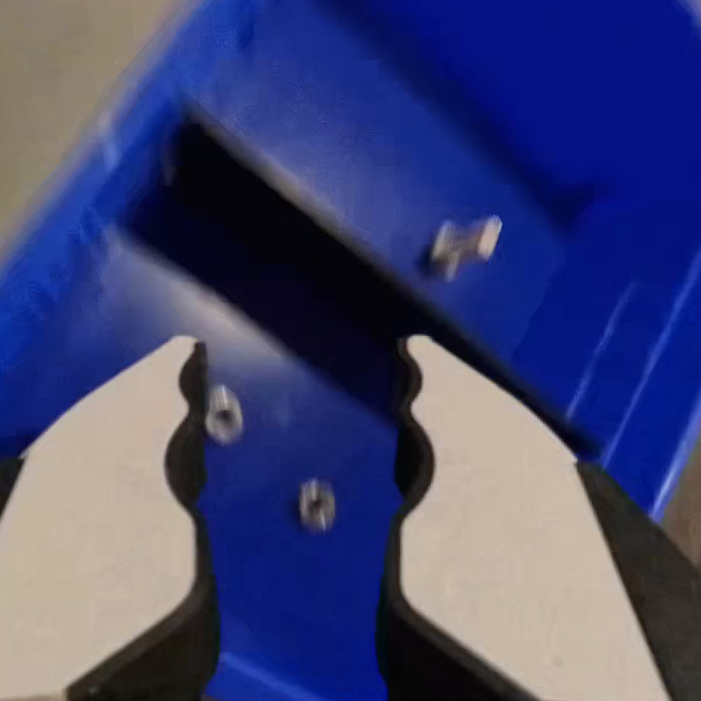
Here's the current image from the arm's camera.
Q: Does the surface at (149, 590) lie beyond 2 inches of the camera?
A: yes
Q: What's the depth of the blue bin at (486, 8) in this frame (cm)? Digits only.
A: 27.8
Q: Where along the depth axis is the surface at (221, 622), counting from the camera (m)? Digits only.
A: 0.254
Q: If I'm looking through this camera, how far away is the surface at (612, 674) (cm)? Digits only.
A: 6.5
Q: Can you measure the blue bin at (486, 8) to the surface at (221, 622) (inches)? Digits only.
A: 11.1
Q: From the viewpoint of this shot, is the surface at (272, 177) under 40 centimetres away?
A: yes
